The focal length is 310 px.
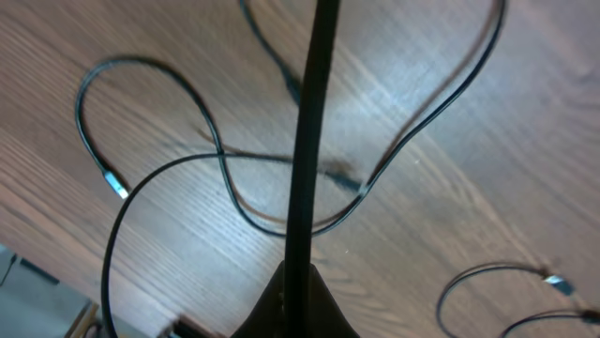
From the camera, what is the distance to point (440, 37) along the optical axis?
0.782 feet

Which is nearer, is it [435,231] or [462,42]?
[462,42]

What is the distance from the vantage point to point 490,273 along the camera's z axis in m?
0.32

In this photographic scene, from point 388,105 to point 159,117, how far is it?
0.21 m

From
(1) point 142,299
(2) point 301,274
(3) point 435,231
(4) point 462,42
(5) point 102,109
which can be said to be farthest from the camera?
(1) point 142,299

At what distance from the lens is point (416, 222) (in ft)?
1.00

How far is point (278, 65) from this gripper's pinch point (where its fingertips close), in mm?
201

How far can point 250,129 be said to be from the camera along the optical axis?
27.9cm

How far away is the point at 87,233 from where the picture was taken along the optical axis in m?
0.34

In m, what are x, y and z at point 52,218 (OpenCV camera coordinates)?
(-0.275, 0.054, 0.335)

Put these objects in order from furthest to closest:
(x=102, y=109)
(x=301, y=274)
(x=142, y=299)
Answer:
1. (x=142, y=299)
2. (x=102, y=109)
3. (x=301, y=274)

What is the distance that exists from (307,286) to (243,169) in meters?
0.23

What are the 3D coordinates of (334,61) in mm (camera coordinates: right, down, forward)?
(28, -89, 251)

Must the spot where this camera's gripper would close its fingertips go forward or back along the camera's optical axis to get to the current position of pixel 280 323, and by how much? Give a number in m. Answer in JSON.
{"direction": "back", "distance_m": 0.035}

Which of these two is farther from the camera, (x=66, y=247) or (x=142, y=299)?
(x=142, y=299)

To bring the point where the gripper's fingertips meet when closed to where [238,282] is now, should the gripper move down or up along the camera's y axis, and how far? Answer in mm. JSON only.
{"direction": "down", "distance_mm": 97}

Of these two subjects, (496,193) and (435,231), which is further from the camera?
(435,231)

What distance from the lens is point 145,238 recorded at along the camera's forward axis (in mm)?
338

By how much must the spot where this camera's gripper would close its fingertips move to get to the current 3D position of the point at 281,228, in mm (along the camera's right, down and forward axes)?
(-19, 28, 223)

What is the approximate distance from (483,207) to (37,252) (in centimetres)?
49.5

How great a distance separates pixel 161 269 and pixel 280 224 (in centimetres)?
15.8

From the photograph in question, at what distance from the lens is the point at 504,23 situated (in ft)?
0.76

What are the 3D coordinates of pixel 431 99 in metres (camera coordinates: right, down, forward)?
(0.111, -0.060, 0.257)

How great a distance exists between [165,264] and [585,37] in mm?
446

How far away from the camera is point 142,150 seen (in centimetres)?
29.5

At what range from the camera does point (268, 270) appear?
0.34m

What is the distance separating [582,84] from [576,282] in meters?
0.21
